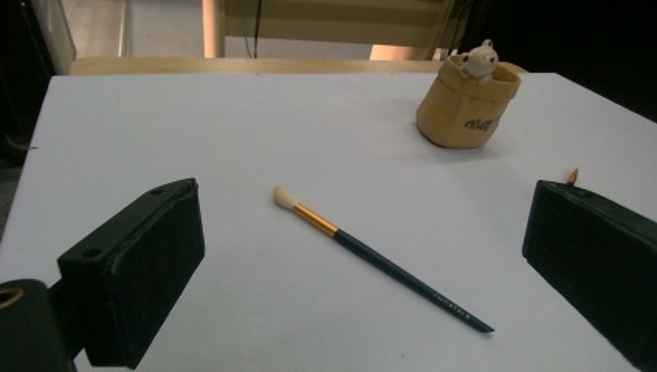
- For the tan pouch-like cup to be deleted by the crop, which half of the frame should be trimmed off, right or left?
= right
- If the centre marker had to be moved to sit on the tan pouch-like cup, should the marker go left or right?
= right
